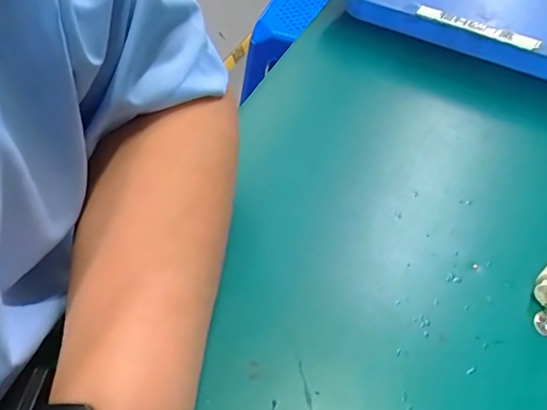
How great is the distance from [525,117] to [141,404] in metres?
0.37

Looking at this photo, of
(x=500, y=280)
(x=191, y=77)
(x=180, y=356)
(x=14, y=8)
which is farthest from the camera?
(x=500, y=280)

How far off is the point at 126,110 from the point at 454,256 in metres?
0.21

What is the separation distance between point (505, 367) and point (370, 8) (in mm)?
336

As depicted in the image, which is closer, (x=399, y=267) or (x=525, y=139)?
(x=399, y=267)

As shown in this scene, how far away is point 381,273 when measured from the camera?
0.998 feet

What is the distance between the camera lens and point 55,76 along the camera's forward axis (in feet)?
0.62

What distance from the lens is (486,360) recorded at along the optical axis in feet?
0.89

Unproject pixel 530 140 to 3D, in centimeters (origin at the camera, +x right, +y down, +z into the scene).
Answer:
(20.0, -5.0, 38.1)

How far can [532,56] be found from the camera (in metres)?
0.40

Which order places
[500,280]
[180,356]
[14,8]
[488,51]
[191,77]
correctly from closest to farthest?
[14,8]
[180,356]
[191,77]
[500,280]
[488,51]

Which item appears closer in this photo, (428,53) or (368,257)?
(368,257)

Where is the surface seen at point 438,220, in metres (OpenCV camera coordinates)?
(0.109, 0.010, 0.323)

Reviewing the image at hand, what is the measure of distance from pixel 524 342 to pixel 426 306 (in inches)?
2.16

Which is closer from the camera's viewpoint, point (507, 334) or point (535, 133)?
point (507, 334)

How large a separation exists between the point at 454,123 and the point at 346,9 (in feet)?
0.56

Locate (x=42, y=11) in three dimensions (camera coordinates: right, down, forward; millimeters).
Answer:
(-83, -70, 171)

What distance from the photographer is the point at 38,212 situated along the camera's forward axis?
21.0 cm

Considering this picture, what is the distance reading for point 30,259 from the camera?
8.59 inches

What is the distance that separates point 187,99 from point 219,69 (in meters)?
0.03

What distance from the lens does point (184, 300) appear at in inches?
8.59

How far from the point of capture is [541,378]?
10.34 inches

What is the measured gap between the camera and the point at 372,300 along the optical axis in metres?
0.29
